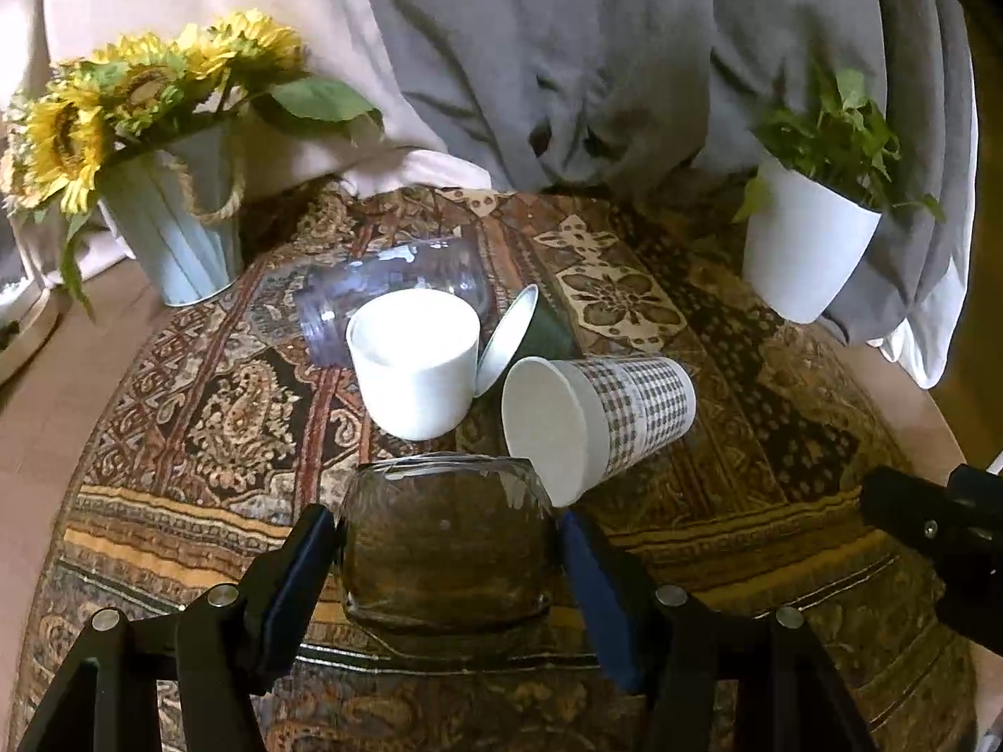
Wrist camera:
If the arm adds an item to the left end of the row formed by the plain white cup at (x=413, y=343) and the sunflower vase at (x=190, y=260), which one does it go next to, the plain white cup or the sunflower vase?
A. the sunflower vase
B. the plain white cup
A

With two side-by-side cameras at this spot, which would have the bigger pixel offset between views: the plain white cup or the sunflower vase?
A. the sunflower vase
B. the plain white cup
B

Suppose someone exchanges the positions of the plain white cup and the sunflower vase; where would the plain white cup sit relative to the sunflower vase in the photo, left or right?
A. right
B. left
B

